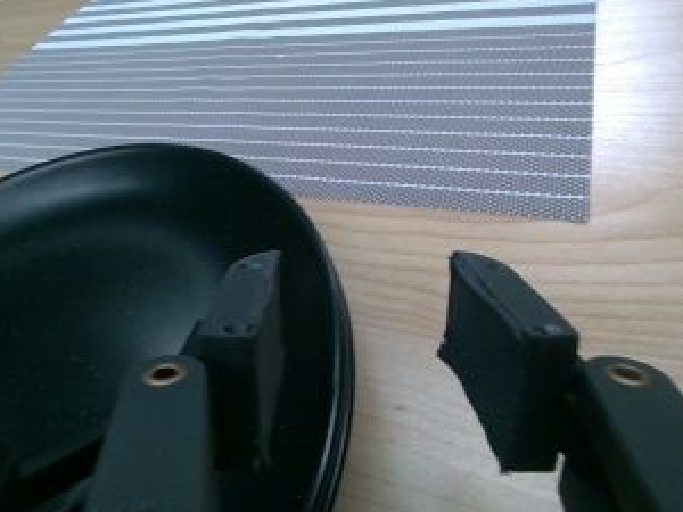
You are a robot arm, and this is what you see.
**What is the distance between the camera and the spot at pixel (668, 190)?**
approx. 19.4 cm

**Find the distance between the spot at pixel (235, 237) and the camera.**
approx. 18.0 cm

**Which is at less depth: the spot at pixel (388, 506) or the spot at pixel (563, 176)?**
the spot at pixel (388, 506)

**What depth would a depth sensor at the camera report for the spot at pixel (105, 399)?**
approx. 16.7 cm

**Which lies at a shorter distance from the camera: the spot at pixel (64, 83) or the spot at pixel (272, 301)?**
the spot at pixel (272, 301)

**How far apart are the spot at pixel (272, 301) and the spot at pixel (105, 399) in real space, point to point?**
approx. 11.6 cm

